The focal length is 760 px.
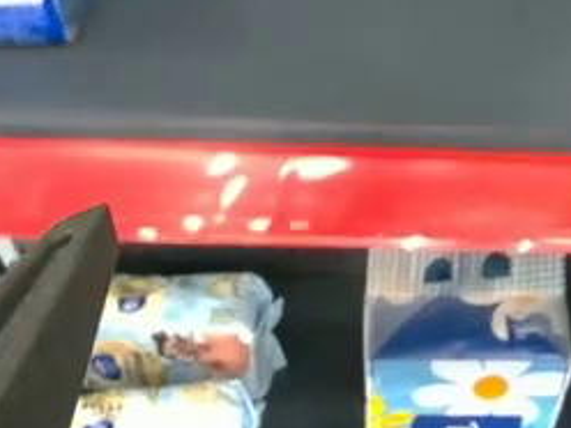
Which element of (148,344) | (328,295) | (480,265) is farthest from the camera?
(328,295)

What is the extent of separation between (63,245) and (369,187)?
17.9cm

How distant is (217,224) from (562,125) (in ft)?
0.46

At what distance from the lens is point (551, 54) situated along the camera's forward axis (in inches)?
13.00

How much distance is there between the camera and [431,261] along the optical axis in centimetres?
48.2

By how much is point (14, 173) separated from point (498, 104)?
191 millimetres

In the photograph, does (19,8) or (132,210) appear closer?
(132,210)

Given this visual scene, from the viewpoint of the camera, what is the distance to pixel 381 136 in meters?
0.30

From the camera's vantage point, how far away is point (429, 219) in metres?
0.28

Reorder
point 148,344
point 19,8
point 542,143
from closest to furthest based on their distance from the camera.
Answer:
point 542,143 < point 19,8 < point 148,344

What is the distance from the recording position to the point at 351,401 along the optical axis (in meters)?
0.68

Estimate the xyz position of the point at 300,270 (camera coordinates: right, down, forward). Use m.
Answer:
(0.017, 0.059, 0.782)

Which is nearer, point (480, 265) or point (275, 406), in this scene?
point (480, 265)

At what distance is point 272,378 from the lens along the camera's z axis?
70.6 centimetres

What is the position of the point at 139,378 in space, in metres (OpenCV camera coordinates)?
(-0.130, 0.149, 0.683)

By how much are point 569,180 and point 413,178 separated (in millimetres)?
59

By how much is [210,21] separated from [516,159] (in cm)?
15.9

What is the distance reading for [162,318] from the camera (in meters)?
0.64

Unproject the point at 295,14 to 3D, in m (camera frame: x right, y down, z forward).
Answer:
(0.006, -0.093, 0.362)

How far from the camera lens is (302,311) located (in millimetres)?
756

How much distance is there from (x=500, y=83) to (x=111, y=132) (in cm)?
16.1

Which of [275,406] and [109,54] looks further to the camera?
[275,406]

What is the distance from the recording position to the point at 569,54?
330 mm
